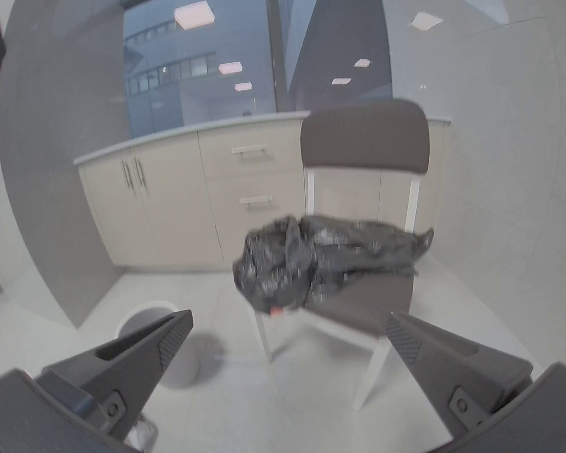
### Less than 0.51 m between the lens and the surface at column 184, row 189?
No.

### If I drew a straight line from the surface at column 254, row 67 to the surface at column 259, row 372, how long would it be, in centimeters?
162.7

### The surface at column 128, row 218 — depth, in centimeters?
92.0

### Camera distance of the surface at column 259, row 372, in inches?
21.7

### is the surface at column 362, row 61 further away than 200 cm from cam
No.

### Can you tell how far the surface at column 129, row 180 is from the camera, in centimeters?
82.1

